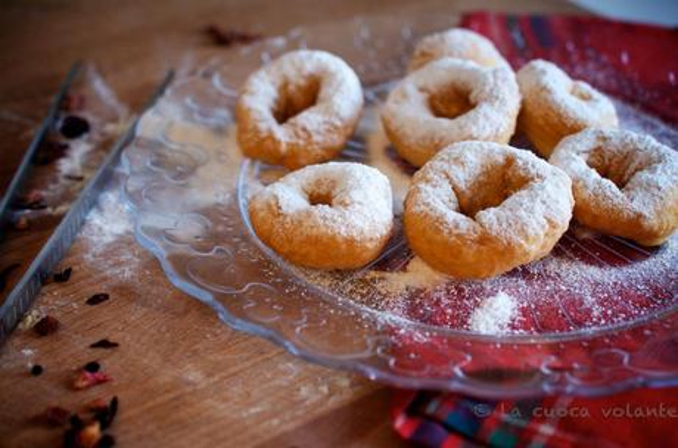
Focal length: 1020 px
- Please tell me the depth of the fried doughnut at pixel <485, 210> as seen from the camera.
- 47.0 cm
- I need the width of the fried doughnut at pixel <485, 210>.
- 7.7 cm
